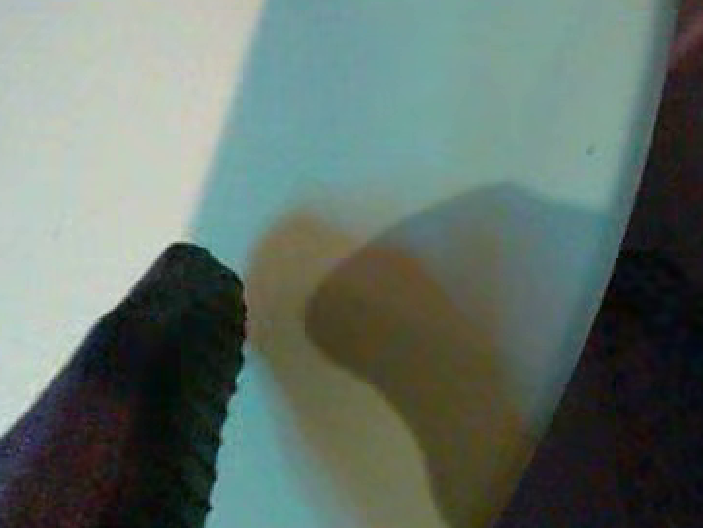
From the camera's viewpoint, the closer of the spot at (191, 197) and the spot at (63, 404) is the spot at (63, 404).
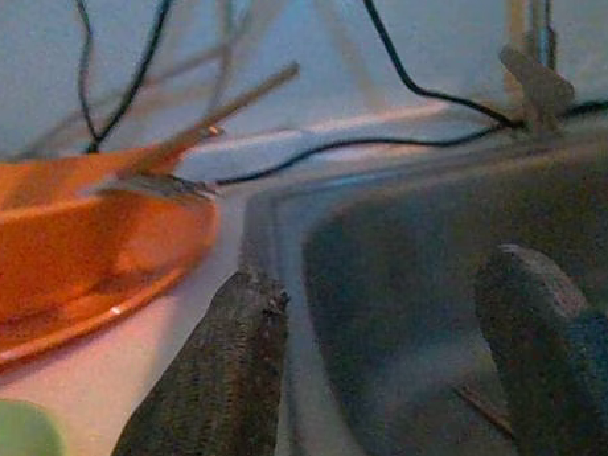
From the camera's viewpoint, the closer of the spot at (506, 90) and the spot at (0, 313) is the spot at (0, 313).
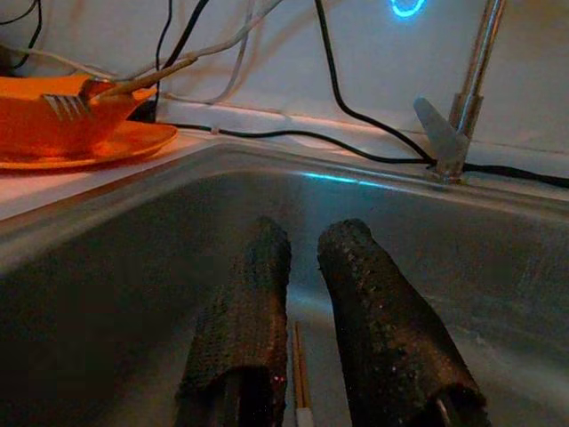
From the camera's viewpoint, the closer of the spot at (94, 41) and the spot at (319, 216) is the spot at (319, 216).
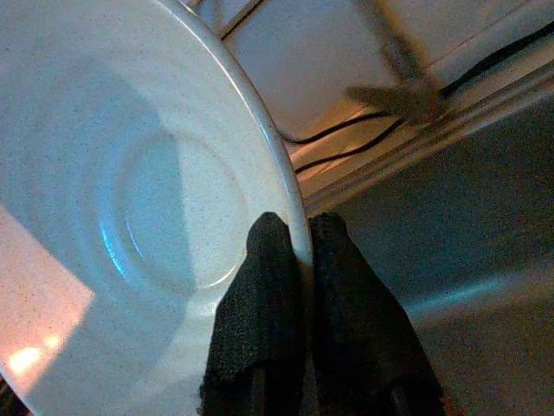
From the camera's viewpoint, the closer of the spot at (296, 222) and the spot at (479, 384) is the spot at (296, 222).
